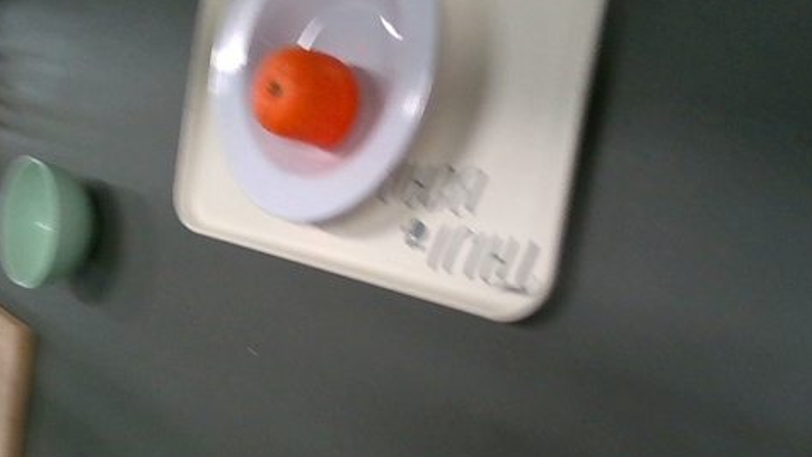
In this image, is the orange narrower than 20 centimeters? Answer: yes
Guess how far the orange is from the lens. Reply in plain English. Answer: That's 42.7 centimeters.
